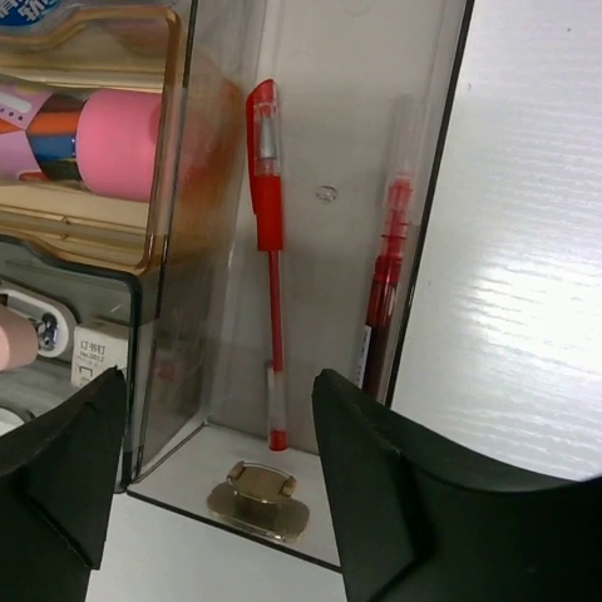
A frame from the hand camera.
is the small brass clip at x=257, y=499 more right than the gripper fingers
Answer: Yes
Give me the range from the camera to the small brass clip at x=257, y=499. Use centimetres.
Answer: 17.8 cm
